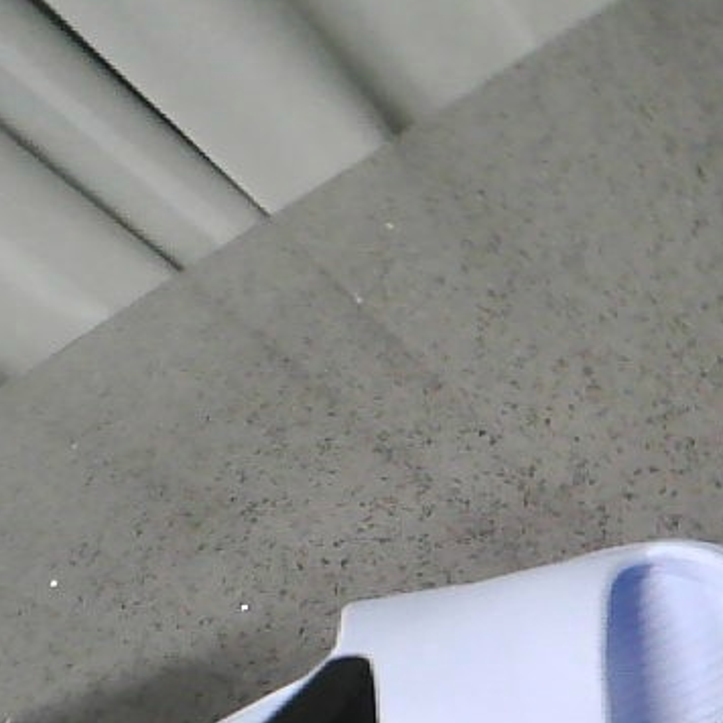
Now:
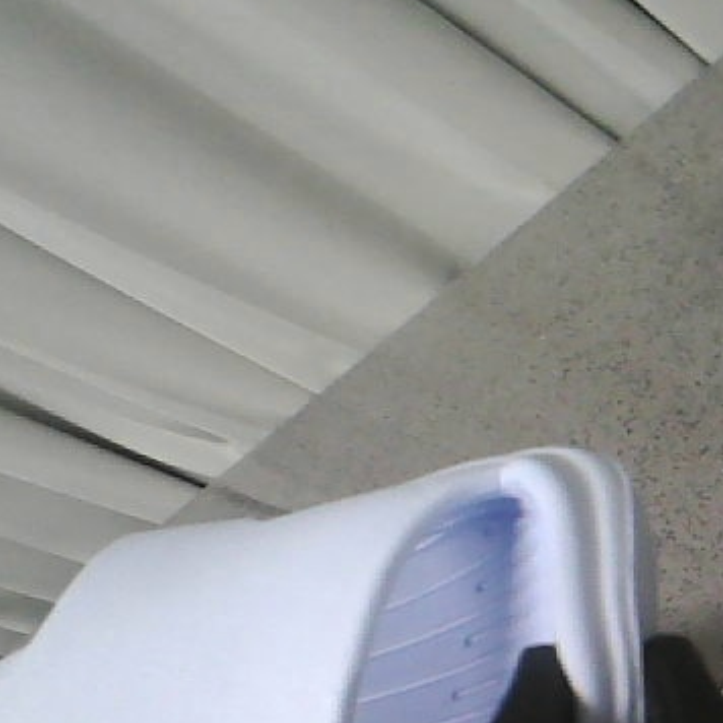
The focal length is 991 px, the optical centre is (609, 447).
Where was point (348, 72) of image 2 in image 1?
out of view
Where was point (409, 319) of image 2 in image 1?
out of view
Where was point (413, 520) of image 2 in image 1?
moved
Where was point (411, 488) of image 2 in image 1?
moved
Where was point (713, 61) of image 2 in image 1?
[272, 215]
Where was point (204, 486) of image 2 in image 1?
out of view
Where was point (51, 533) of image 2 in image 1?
out of view
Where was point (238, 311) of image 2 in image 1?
out of view
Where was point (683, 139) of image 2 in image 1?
[236, 276]
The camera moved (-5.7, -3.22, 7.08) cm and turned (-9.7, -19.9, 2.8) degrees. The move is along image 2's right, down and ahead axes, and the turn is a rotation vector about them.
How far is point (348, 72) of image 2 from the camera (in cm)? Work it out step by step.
In image 1: out of view, so can't triangulate
Depth by eye ≈ 58.1 cm
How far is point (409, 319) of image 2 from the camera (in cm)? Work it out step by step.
In image 1: out of view, so can't triangulate
Depth by eye ≈ 74.6 cm
